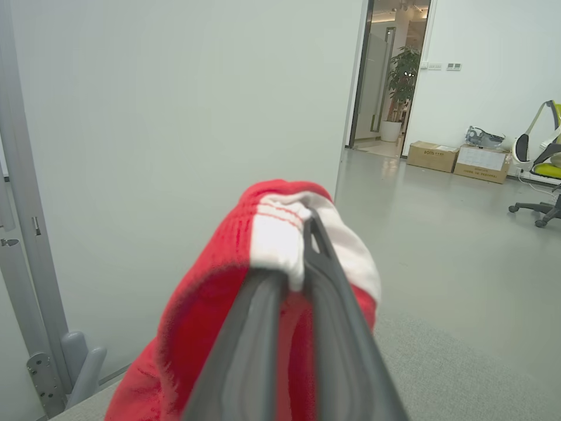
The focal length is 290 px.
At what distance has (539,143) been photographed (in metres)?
1.75

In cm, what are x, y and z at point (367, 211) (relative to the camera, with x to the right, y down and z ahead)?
(55.8, 1.0, 182.3)

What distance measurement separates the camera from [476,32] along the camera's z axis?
2444 mm

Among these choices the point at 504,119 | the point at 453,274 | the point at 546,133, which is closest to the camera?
the point at 453,274

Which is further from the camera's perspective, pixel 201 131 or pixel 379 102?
pixel 379 102

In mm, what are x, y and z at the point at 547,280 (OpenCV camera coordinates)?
(1201, 316, 1223)

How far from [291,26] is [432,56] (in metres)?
2.75

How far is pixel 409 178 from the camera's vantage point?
2646 mm

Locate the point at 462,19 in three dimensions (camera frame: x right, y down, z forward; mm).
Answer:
(1692, -1782, 2487)

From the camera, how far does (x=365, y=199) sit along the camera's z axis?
2027mm

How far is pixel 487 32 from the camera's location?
2389 mm

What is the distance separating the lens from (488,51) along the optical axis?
242.0cm

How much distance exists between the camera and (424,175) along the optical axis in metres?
2.76

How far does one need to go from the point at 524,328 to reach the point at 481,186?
197.1 cm

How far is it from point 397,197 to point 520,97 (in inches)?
60.49

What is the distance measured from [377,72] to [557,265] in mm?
3101

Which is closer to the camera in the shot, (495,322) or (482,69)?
(495,322)

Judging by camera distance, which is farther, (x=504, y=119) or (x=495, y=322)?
(x=504, y=119)

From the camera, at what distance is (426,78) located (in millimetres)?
2847

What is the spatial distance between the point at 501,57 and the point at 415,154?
110.2cm

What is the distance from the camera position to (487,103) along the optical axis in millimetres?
2540

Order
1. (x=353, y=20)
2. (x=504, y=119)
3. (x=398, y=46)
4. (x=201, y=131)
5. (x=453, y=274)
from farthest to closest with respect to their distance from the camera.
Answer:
1. (x=398, y=46)
2. (x=504, y=119)
3. (x=453, y=274)
4. (x=353, y=20)
5. (x=201, y=131)

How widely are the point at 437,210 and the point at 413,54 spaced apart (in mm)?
2391
